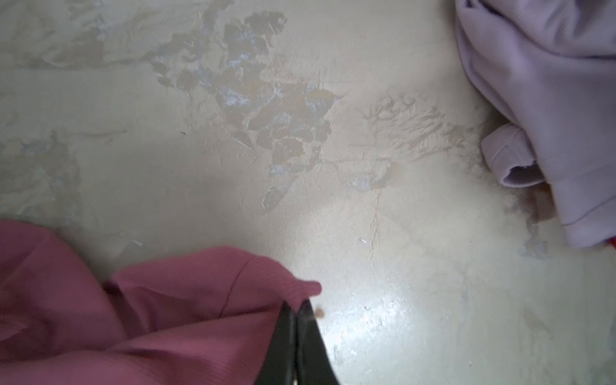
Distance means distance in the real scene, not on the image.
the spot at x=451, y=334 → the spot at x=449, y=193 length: 115 mm
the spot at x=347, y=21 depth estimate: 208 mm
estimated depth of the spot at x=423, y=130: 203 mm
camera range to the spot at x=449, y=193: 199 mm
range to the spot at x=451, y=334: 188 mm
